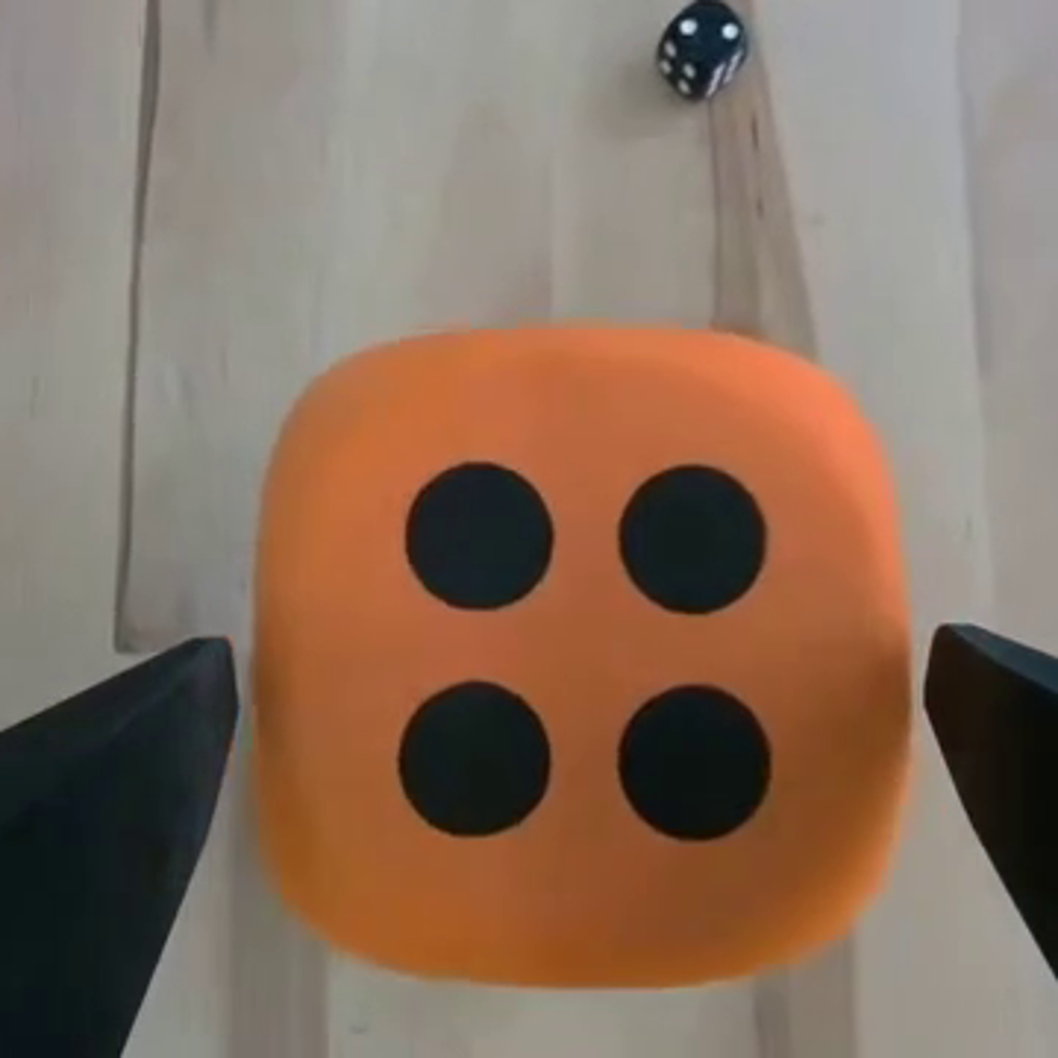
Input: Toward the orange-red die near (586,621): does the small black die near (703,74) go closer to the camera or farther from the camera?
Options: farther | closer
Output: closer
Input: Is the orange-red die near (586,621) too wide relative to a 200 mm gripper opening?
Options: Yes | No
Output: No
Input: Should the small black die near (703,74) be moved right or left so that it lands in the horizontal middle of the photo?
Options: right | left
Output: left
